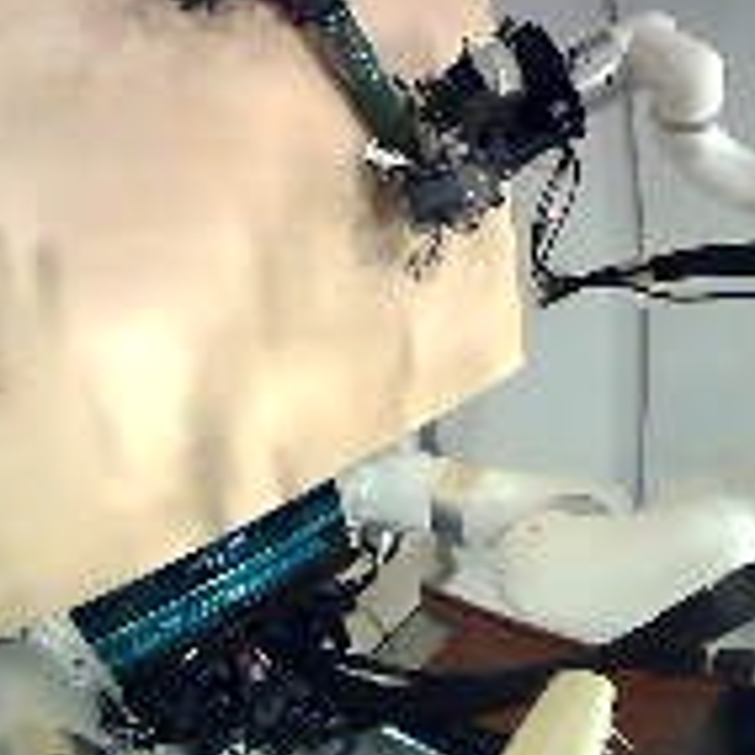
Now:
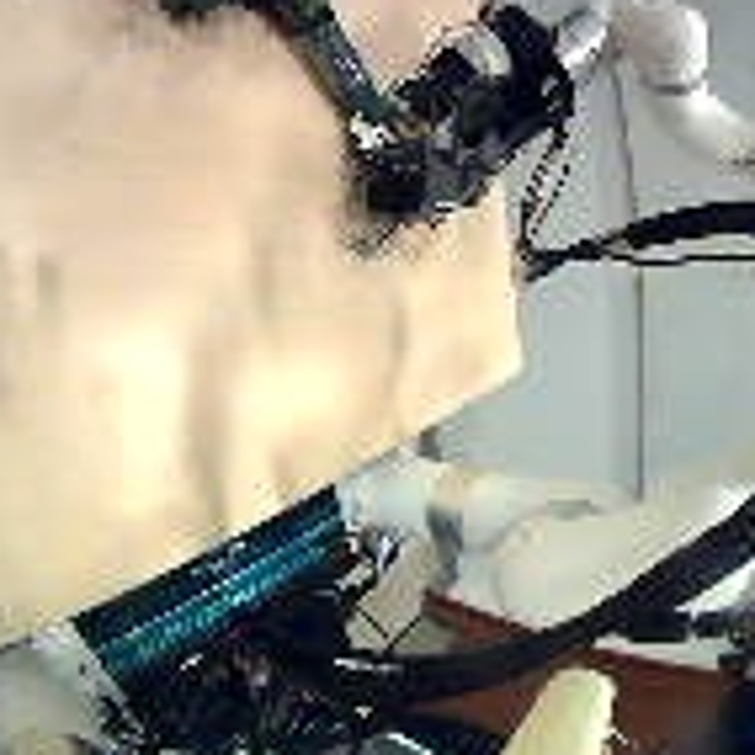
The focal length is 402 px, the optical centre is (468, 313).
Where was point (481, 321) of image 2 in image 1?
[485, 322]
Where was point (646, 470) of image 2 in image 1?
[645, 468]
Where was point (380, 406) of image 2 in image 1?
[382, 405]
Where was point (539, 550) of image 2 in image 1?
[542, 548]
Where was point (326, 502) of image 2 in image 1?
[327, 497]
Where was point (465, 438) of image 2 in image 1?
[464, 432]
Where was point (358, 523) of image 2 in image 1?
[358, 518]
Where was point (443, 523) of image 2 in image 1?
[445, 520]
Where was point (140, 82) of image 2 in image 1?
[146, 72]
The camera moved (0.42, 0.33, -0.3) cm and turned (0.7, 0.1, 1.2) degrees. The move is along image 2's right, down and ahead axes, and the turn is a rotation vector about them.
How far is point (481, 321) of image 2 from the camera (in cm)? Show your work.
Match in image 1: (485, 322)
Lens distortion: small
Corrected for the turn = (485, 322) rotated by (-0.7, -0.1, -1.2) degrees = (485, 327)
Disparity in y = 327 - 321 = 6 px, too small to triangulate
Estimated depth ~ 65.2 cm
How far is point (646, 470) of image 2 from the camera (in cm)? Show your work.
Match in image 1: (645, 468)
Lens distortion: too large to triangulate
Estimated depth ~ 113.9 cm
